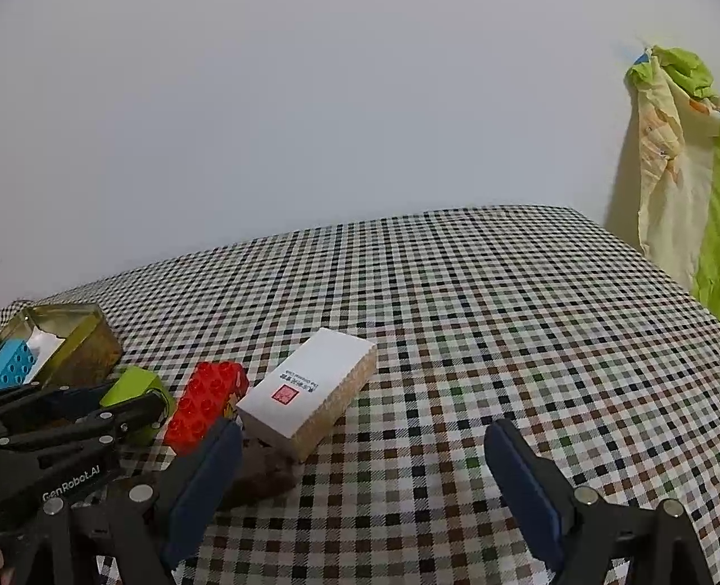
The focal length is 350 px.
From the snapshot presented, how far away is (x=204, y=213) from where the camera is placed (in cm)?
39.7

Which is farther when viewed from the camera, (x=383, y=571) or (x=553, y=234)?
(x=553, y=234)

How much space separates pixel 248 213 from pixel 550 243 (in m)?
0.36

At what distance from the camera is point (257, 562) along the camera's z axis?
0.12 m

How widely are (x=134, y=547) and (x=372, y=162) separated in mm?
427

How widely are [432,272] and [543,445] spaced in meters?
0.19

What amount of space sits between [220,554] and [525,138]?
551mm

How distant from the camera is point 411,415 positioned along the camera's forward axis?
7.26 inches

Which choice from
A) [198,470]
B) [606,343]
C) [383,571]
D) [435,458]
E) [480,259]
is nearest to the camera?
[198,470]

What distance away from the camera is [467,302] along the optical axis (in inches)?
10.66

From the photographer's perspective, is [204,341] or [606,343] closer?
[606,343]

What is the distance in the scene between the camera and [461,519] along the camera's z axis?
127 mm

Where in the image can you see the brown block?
(262, 472)

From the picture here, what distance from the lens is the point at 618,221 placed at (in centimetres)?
45.3

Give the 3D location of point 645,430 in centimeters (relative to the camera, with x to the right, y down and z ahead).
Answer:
(17.1, 7.7, 14.1)

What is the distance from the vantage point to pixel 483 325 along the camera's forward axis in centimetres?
24.3

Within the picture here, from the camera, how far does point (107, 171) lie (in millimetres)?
332

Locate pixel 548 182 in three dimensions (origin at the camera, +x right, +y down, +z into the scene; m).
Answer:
(0.283, -0.172, 0.453)
